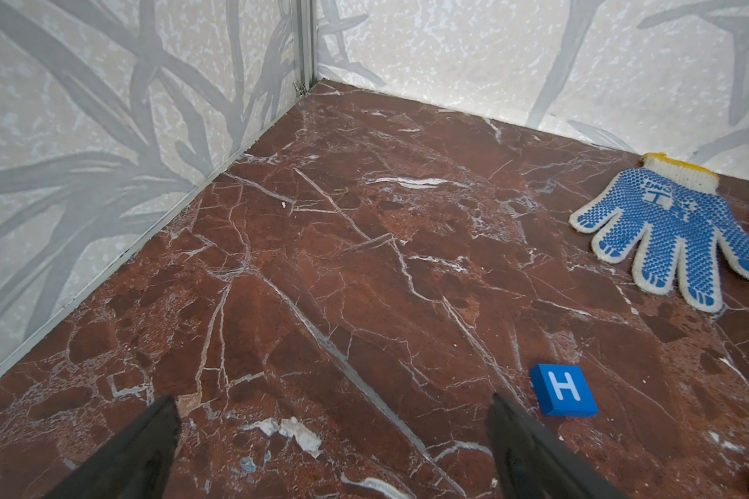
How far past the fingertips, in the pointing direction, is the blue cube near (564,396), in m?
0.083 meters.
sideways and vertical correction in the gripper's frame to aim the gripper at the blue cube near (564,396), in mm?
Right: 165 millimeters, then down: 103 millimeters.
